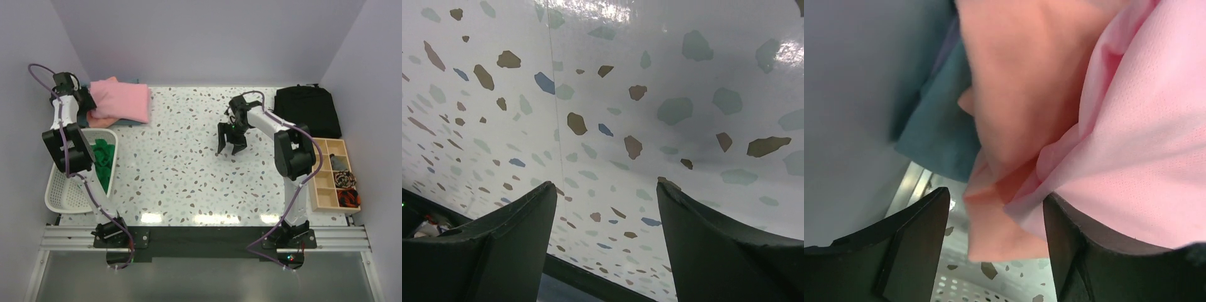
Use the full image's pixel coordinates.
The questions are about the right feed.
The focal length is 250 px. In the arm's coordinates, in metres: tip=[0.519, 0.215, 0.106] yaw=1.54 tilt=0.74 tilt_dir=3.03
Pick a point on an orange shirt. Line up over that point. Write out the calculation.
Orange shirt: at (1023, 75)
Going straight down, the gripper lands at: (994, 188)
Gap right in the image ≈ 0.013 m
Gap up in the image ≈ 0.064 m
Image right, in the arm's axes = (cos(yaw), sin(yaw)) = (cos(1.54), sin(1.54)) = (0.031, 1.000)
Image up, in the arm's axes = (-sin(yaw), cos(yaw)) = (-1.000, 0.031)
Move = gap right × image right + gap up × image up = 0.013 × (0.031, 1.000) + 0.064 × (-1.000, 0.031) = (-0.064, 0.015) m
New position = tip + move = (0.519, 0.215) + (-0.064, 0.015) = (0.455, 0.230) m
Distance to move = √((-0.064)² + 0.015²) = 0.066 m
Lined up before moving (within 0.02 m)? 0.066 ≥ 0.02, so no
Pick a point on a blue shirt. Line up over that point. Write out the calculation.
Blue shirt: at (945, 126)
Going straight down, the gripper lands at: (994, 188)
Gap right in the image ≈ -0.034 m
Gap up in the image ≈ 0.040 m
Image right, in the arm's axes = (cos(yaw), sin(yaw)) = (cos(1.54), sin(1.54)) = (0.031, 1.000)
Image up, in the arm's axes = (-sin(yaw), cos(yaw)) = (-1.000, 0.031)
Move = gap right × image right + gap up × image up = -0.034 × (0.031, 1.000) + 0.040 × (-1.000, 0.031) = (-0.041, -0.033) m
New position = tip + move = (0.519, 0.215) + (-0.041, -0.033) = (0.478, 0.182) m
Distance to move = √((-0.041)² + (-0.033)²) = 0.053 m
Lined up before moving (within 0.02 m)? 0.053 ≥ 0.02, so no
